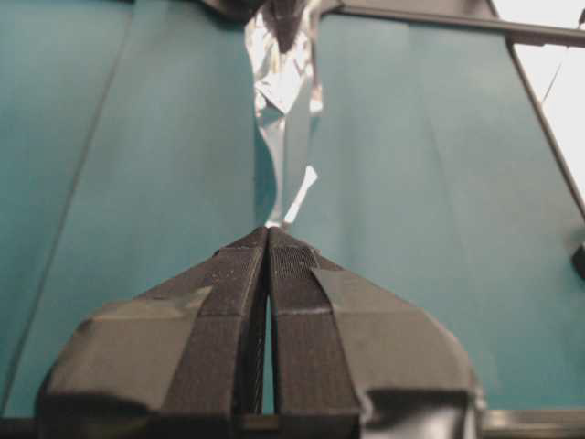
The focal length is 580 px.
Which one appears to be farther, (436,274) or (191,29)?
(191,29)

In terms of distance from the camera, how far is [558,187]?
1.989ft

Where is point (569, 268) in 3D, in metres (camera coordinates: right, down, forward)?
(0.263, 0.048, 0.529)

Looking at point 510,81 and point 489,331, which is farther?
point 510,81

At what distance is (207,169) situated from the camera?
22.30 inches

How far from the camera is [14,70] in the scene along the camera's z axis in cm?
64.7

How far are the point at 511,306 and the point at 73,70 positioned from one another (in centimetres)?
52.0

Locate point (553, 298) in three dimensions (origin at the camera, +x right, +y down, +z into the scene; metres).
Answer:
(0.235, 0.072, 0.502)

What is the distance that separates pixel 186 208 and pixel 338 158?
0.169 m

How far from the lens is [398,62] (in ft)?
2.418

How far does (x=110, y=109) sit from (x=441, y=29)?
47.1 centimetres

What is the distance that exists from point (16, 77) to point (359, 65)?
39.9cm

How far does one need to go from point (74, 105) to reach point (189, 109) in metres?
0.121

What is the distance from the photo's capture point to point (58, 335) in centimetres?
43.2

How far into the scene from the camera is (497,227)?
556 mm

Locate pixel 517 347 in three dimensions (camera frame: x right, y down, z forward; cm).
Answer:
(18.8, 10.6, 46.4)

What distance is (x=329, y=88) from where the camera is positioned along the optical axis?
2.237 feet

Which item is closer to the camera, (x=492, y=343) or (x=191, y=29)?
(x=492, y=343)

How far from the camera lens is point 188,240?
0.503m

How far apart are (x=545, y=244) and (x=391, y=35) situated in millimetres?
371

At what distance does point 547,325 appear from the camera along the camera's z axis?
0.483m
